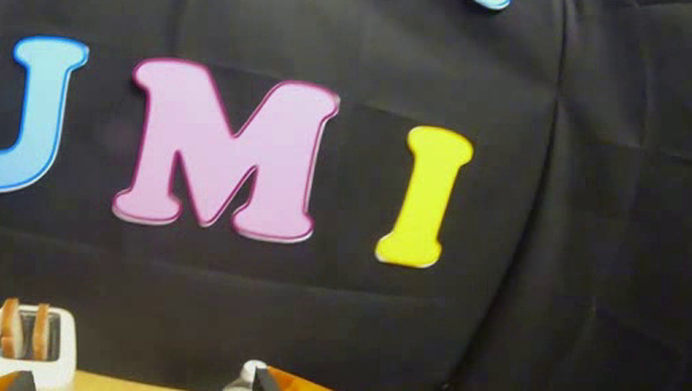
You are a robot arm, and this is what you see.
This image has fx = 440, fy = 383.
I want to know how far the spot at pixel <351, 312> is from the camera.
0.837 metres
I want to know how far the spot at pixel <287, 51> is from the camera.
0.693 metres
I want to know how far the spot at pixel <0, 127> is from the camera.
0.535 metres
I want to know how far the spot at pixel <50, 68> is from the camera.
0.547 metres
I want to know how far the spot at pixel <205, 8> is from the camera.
0.627 metres
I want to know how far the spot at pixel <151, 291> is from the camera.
0.681 metres
